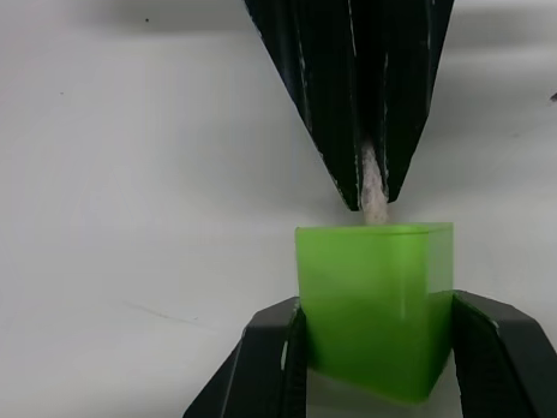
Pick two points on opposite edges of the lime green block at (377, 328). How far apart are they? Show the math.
True span ≈ 2.9 cm
Opposite edges: (374, 226), (379, 394)
Span in the image = √((379 - 374)² + (394 - 226)²) = 168 px
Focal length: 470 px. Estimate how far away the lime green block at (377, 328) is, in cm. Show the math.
Distance = focal length × true span / span in the image = 470 × 2.9 / 168 = 8.1 cm
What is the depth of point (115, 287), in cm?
10.4
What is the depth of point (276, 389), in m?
0.07
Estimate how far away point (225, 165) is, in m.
0.11
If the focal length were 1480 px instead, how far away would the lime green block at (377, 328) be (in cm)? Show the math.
Distance = focal length × true span / span in the image = 1480 × 2.9 / 168 = 25.5 cm
